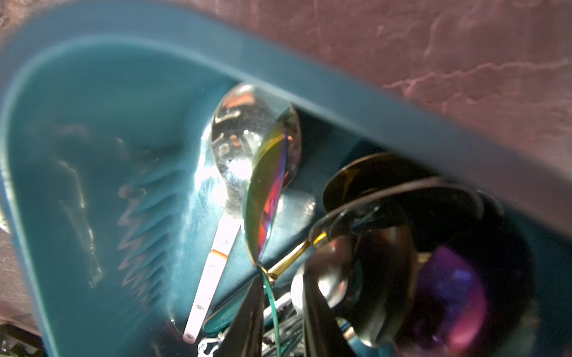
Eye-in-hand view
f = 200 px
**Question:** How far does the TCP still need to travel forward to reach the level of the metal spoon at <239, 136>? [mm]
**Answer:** 21

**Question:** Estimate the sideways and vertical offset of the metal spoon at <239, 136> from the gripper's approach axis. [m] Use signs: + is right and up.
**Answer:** (-0.019, 0.063)

